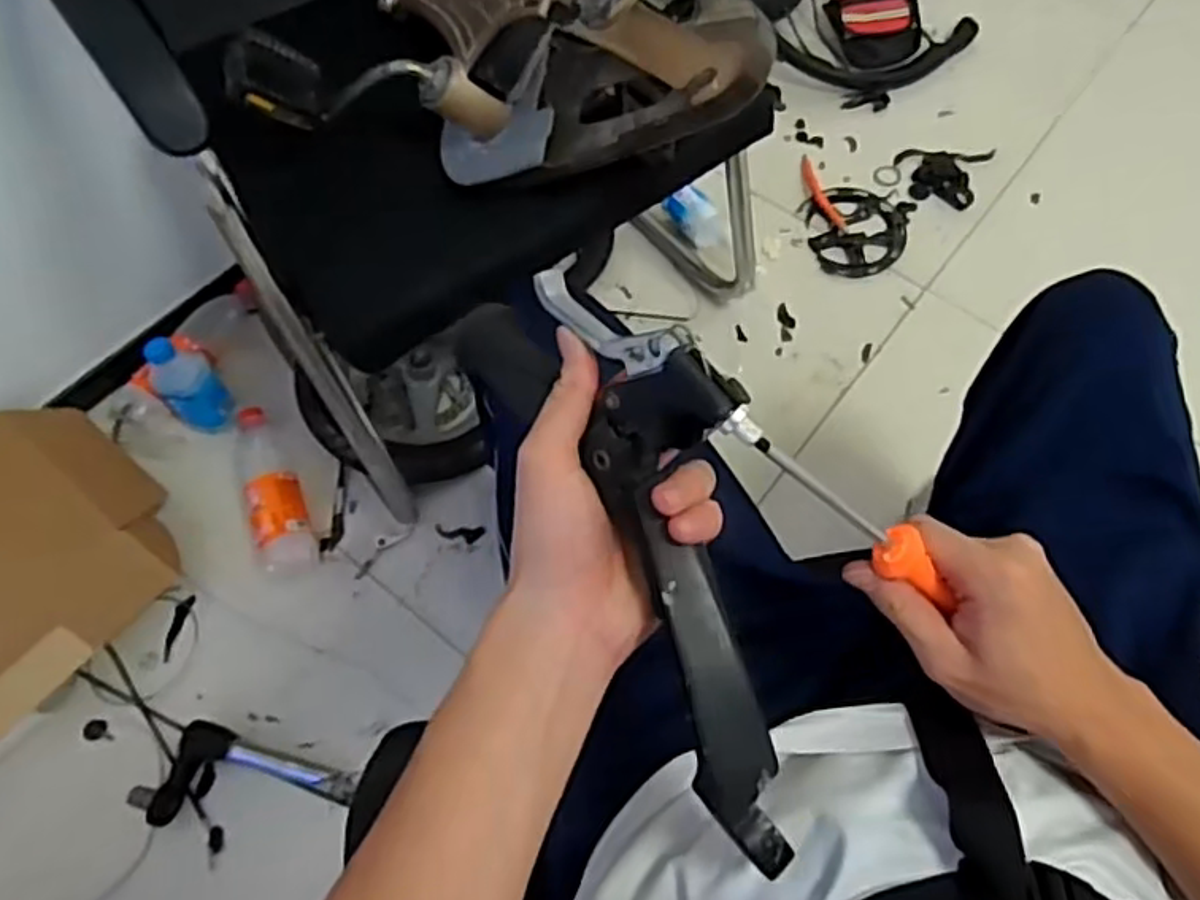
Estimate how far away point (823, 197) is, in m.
1.43
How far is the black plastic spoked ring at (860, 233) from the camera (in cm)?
139.8
